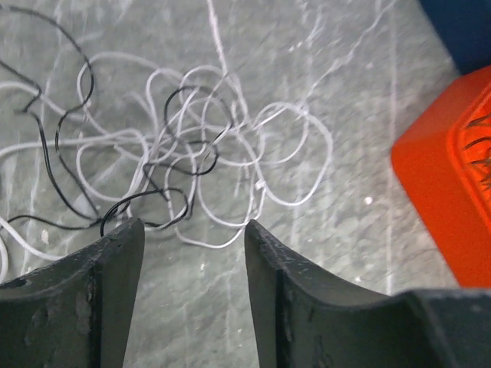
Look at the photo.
In the photo, compared with the dark blue container at (484, 27), is the orange bin at (462, 153) down or up?
[A] up [B] down
-> B
Does the gripper overshoot the orange bin at (462, 153) with its fingertips when it advances 200 mm in its pointing direction?
[A] No [B] Yes
-> B
If the gripper moves to the left, does it get farther from the dark blue container at (484, 27)?
[A] No [B] Yes
-> B
which way to slide the orange bin at (462, 153) so it lines up with the gripper, left or right in the photo?
[A] right [B] left
-> B
